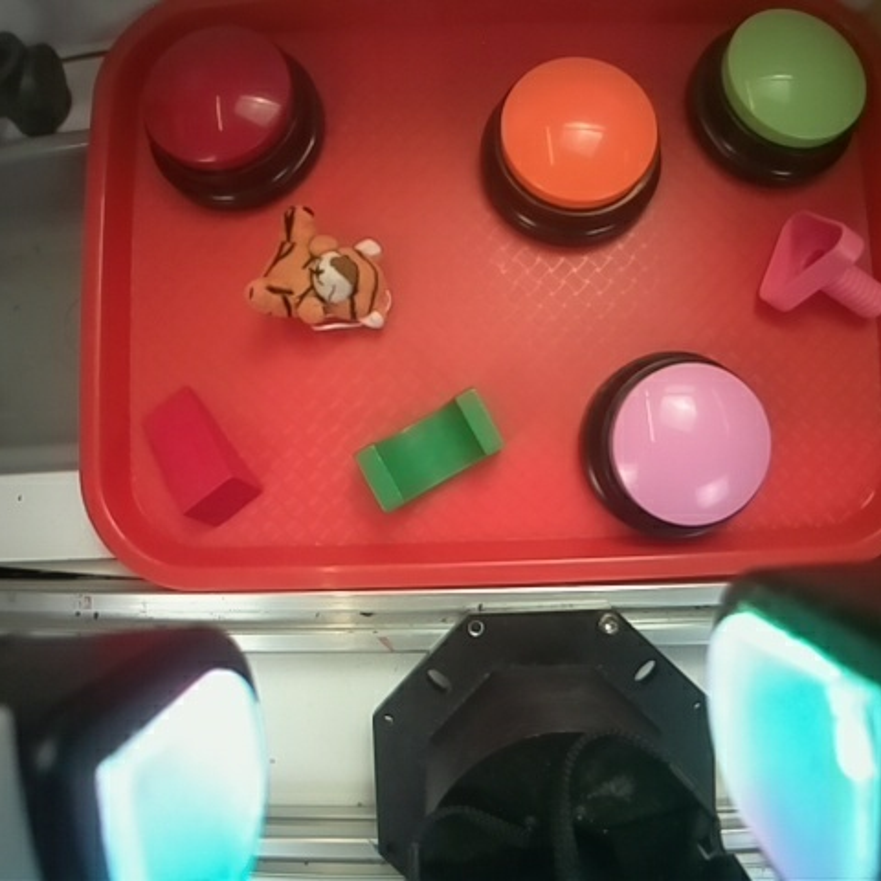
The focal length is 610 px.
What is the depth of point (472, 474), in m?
0.292
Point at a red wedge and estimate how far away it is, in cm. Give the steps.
Position in the image: (197, 454)
Edges: (158, 406), (232, 516)
Size in pixels = √((232 - 158)² + (516 - 406)²) = 133 px
True size ≈ 6.3 cm
Depth = focal length × true size / size in pixels = 610 × 6.3 / 133 = 28.9 cm
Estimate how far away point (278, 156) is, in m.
0.275
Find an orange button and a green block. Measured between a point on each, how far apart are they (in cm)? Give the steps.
Orange button: pixel (575, 136), depth ≈ 26.6 cm
Green block: pixel (428, 448), depth ≈ 28.2 cm
Gap in the image plane ≈ 15.4 cm
Depth gap = 28.2 - 26.6 = 1.6 cm
Straight-line distance = √(gap in the image plane² + depth gap²) = √(15.4² + 1.6²) = 15.5 cm
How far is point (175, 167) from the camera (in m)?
0.273
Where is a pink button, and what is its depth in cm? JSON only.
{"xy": [685, 441], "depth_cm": 26.6}
